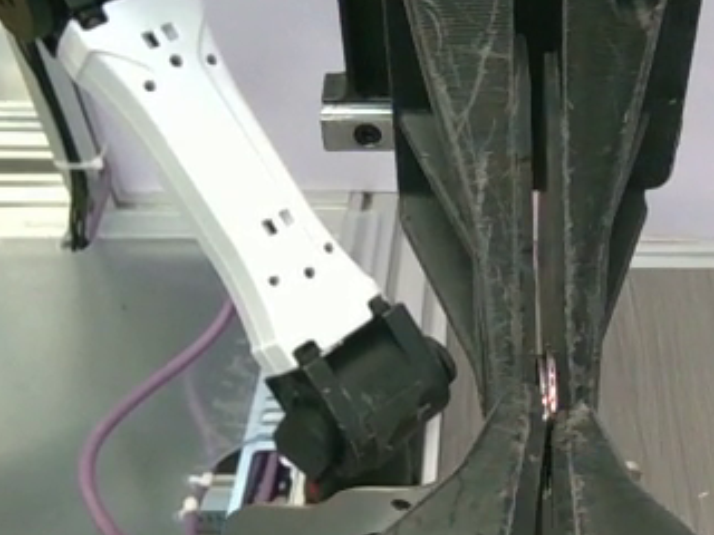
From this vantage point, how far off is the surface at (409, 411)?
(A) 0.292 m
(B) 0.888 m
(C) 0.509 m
C
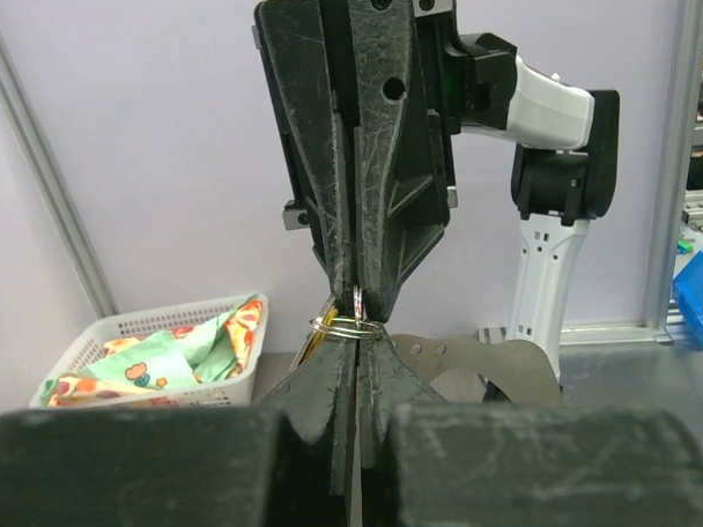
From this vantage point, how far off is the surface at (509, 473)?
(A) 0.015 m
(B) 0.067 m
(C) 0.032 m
C
